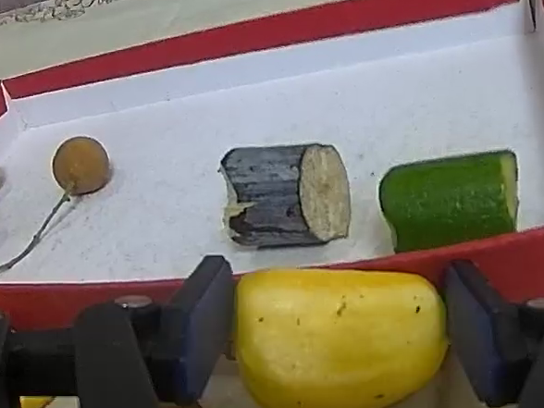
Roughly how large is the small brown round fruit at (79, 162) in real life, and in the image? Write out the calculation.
Real size ≈ 2.6 cm
Edge pixels: (71, 137), (89, 193)
Size in the image = √((89 − 71)² + (193 − 137)²) = 59 px
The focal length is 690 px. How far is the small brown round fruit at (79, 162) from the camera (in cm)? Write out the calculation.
Depth = focal length × real size / size in the image = 690 × 2.6 / 59 = 30.4 cm
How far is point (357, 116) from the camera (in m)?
0.30
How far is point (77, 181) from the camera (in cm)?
29.5
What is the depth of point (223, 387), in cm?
17.3
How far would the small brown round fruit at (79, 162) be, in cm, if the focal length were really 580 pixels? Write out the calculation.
Depth = focal length × real size / size in the image = 580 × 2.6 / 59 = 25.6 cm
